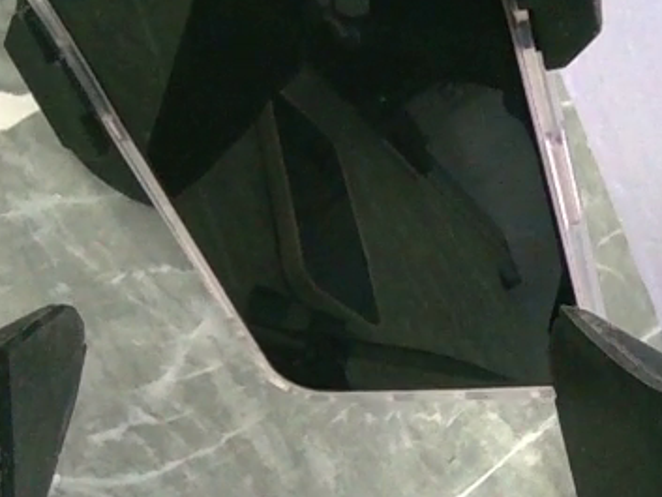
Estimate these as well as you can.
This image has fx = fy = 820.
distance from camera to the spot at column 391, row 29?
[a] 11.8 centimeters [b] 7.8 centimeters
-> a
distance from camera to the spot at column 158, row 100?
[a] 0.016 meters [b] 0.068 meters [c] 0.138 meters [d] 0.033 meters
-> c
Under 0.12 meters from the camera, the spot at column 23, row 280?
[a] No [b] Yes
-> a
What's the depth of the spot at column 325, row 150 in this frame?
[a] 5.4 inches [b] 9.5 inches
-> a
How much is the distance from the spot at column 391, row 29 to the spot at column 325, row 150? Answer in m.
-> 0.026 meters.
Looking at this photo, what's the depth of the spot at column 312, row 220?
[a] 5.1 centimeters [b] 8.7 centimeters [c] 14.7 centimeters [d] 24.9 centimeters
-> c
